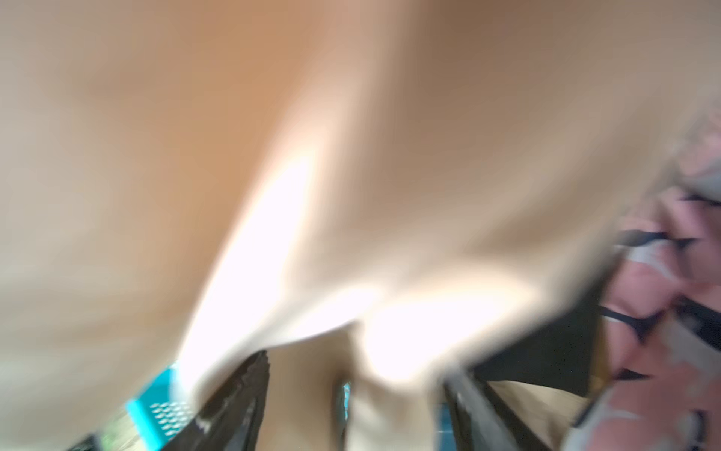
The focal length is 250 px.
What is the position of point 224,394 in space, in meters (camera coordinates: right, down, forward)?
(-0.037, 0.045, 0.071)

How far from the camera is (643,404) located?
214 millimetres

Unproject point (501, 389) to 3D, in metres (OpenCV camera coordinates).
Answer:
(0.188, 0.200, 0.328)

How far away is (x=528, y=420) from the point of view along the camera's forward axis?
0.30 meters

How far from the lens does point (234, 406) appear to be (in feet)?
0.23

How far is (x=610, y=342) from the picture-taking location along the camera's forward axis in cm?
27.2

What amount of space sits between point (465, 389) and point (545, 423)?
13.28 inches

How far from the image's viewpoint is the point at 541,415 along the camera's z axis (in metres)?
0.30

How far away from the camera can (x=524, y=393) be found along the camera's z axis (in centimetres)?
32.0

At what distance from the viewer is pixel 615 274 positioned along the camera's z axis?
0.27 meters

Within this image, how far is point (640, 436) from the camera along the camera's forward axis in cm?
19.8

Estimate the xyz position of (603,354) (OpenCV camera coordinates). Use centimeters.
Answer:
(26.8, 13.3, 27.4)

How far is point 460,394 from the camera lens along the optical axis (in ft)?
0.27

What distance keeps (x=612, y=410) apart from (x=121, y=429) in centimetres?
68.8
